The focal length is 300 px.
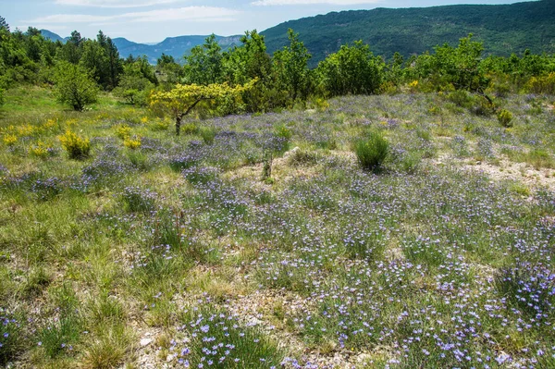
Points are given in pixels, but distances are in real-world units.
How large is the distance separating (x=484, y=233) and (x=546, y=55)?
5151 centimetres

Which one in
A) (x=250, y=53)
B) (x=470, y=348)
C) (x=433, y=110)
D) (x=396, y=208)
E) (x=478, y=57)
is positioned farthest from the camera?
(x=250, y=53)

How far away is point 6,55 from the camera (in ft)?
200

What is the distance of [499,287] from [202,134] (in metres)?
11.6

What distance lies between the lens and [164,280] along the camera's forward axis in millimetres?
4125

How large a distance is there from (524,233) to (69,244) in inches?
291

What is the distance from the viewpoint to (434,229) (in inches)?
211

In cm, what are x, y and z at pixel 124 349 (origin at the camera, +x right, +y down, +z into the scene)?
(-160, 172, 317)

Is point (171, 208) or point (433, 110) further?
point (433, 110)

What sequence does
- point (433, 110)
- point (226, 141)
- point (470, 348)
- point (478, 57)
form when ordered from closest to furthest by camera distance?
point (470, 348)
point (226, 141)
point (433, 110)
point (478, 57)

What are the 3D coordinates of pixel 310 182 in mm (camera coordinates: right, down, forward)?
(842, -47, 7805)

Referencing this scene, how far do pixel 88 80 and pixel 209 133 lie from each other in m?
29.2

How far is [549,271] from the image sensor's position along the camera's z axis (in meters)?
3.84

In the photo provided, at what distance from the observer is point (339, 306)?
3.49 meters

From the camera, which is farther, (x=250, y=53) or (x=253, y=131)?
(x=250, y=53)

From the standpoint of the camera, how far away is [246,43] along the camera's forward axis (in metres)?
35.5

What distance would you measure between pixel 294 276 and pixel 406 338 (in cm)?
154

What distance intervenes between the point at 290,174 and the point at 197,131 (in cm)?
704

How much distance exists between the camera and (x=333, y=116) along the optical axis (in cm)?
1606

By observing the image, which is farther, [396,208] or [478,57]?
[478,57]

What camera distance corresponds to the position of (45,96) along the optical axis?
45.7 metres

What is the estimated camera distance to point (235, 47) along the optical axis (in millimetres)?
35906

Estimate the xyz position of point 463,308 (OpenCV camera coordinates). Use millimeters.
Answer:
(2123, 1412, 3469)
